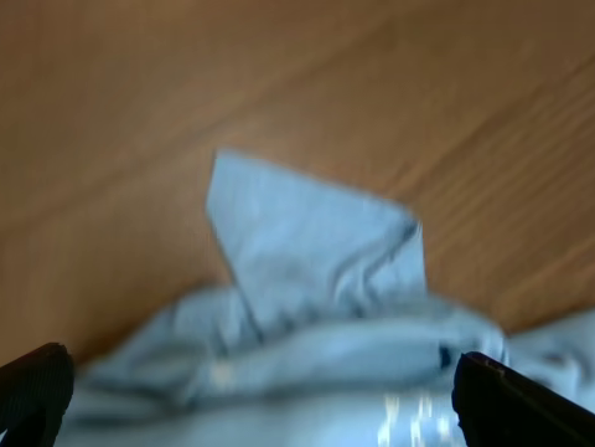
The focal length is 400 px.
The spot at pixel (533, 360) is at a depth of 25.7 centimetres.
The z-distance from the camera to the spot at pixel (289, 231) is 27.2 centimetres.
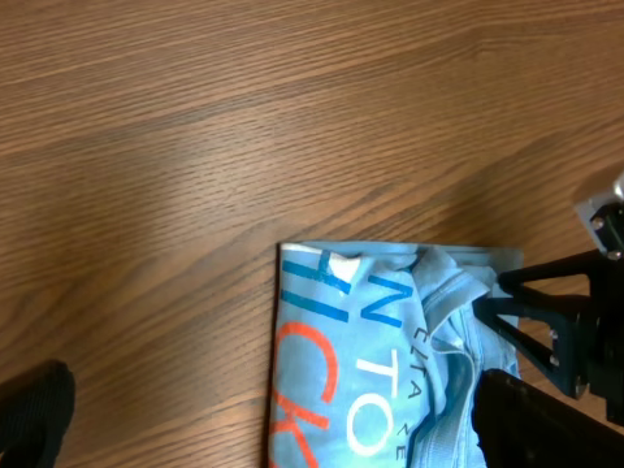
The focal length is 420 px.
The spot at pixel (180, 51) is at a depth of 28.6 centimetres.
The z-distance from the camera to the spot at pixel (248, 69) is 30.2 centimetres.
